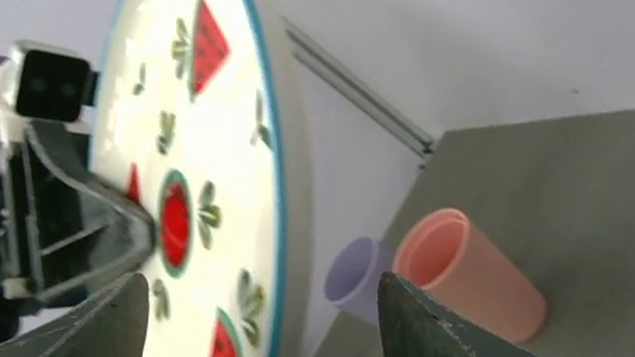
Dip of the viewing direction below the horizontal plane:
19 deg
